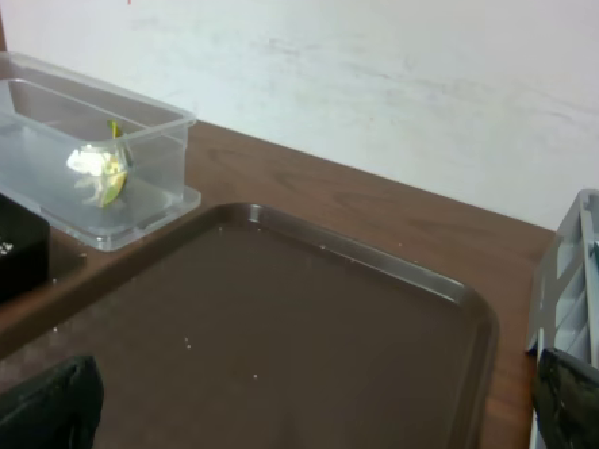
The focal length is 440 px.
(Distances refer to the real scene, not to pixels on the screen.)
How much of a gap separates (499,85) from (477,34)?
0.066 meters

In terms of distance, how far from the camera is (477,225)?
544 mm

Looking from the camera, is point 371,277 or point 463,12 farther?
point 463,12

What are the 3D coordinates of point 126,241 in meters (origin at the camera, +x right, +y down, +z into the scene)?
(-0.162, 0.016, 0.413)

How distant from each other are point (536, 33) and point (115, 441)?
1.828ft

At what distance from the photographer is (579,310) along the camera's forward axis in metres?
0.279

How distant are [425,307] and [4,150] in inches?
16.77

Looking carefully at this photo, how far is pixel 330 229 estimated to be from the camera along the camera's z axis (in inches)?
19.20

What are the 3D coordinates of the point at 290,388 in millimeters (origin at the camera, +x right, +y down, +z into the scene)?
(-6, 110, 293)

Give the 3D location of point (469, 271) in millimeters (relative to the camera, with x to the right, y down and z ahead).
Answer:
(178, 49, 453)

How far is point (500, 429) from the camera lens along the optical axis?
11.29 inches

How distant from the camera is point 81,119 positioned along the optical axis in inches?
21.18

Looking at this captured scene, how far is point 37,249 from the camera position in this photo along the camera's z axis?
33.7 centimetres

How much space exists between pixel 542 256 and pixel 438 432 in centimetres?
26.5

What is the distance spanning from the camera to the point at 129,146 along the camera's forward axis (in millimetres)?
381

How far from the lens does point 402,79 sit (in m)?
0.573

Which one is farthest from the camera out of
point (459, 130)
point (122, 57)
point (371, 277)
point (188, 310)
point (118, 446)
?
point (122, 57)

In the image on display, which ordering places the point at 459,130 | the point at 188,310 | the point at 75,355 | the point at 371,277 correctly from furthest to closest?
the point at 459,130 > the point at 371,277 > the point at 188,310 > the point at 75,355

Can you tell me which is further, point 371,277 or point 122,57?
point 122,57

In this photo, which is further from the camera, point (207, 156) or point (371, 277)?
point (207, 156)

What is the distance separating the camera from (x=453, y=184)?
1.947 ft

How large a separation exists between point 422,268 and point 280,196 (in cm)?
20.3

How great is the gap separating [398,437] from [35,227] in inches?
12.64
